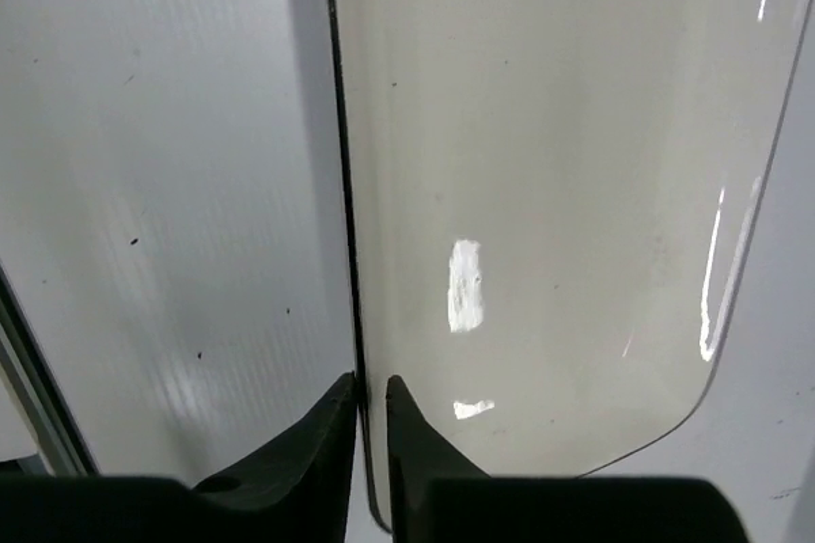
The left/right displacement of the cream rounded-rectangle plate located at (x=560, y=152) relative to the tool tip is 6.4 centimeters right.
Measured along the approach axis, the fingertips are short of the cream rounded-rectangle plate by 8.4 centimeters.
